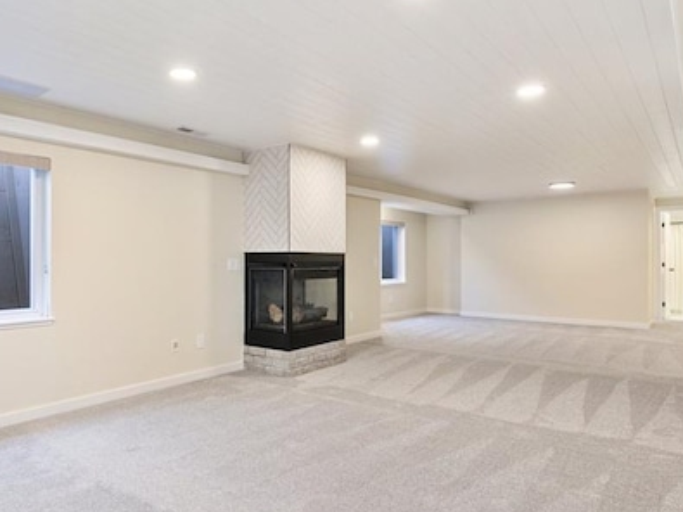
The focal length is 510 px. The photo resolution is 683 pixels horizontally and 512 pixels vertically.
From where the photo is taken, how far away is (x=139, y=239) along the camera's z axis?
170 inches

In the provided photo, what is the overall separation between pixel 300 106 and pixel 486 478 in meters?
2.83

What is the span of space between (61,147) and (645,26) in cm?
381

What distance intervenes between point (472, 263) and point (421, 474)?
848cm

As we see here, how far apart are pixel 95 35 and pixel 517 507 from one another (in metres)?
3.22

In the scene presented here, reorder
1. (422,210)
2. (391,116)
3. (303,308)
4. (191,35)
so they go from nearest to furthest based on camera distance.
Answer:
(191,35) → (391,116) → (303,308) → (422,210)

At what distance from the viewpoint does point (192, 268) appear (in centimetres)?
486

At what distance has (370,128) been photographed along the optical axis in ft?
15.6

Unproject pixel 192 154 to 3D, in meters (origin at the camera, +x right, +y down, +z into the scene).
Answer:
(-1.44, -0.97, 4.74)

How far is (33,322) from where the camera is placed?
3.52m

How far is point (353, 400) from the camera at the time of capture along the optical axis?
14.3 ft

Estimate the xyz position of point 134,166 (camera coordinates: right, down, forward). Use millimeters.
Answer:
(-1832, -787, 4275)

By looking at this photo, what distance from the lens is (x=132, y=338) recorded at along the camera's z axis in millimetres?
4258

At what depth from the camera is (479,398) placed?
4565 millimetres

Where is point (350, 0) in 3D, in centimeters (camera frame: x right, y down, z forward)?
(3, -119, 243)

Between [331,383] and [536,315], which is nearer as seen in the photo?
[331,383]

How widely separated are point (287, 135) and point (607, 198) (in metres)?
7.05

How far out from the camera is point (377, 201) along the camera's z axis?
818 cm

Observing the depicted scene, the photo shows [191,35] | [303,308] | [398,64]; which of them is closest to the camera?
[191,35]

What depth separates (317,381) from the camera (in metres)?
4.99

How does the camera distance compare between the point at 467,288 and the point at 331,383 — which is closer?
the point at 331,383

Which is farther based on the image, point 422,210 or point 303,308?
point 422,210

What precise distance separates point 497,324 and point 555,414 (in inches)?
223
